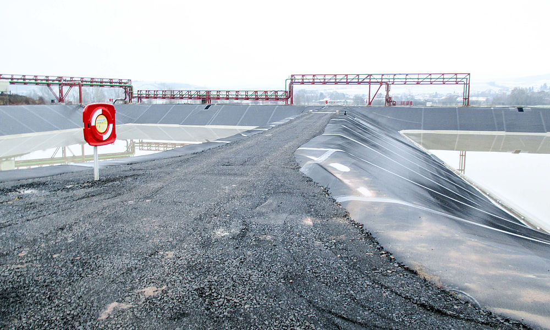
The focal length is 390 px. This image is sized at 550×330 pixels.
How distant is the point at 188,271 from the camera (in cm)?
306

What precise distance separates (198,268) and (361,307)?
52.0 inches

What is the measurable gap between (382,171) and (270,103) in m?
47.5

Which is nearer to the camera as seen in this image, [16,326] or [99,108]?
[16,326]

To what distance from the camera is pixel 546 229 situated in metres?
8.08

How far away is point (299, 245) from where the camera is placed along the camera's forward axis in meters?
3.61

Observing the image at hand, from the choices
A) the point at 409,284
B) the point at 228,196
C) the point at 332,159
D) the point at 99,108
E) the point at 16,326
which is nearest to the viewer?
the point at 16,326

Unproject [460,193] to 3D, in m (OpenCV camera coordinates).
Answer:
(4.53, 0.69, 9.41)

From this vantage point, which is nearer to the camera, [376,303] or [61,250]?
[376,303]

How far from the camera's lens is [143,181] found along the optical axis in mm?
6273

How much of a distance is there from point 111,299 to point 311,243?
179cm

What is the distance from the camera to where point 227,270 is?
3.08m

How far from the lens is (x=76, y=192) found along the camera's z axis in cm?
560

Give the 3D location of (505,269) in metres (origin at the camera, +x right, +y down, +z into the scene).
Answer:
(1.91, 0.87, 3.20)

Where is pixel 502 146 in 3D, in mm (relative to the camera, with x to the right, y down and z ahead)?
(12785, -1033, 21594)

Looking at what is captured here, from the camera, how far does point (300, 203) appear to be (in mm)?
4941

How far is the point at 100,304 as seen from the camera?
2.59 m

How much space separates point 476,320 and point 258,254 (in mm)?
1729

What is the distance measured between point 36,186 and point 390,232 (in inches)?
209

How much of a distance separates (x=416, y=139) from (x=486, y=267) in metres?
23.0

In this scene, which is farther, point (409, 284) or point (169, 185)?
point (169, 185)

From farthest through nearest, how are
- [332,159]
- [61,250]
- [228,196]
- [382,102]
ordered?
[382,102] → [332,159] → [228,196] → [61,250]

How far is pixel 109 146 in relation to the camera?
59.5ft
